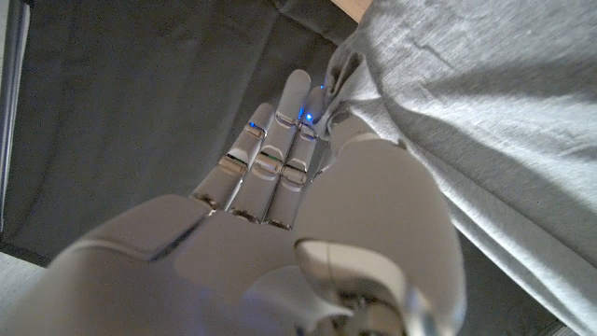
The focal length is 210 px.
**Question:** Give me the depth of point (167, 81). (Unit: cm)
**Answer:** 39.5 centimetres.

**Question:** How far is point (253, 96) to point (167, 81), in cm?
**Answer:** 16.3 centimetres.

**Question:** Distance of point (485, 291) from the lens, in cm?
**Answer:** 63.1 centimetres.

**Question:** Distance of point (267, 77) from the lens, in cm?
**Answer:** 40.0 centimetres.

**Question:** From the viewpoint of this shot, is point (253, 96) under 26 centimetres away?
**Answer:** No.

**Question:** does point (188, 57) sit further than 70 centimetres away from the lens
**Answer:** No.

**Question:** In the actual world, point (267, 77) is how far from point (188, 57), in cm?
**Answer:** 14.7 centimetres.

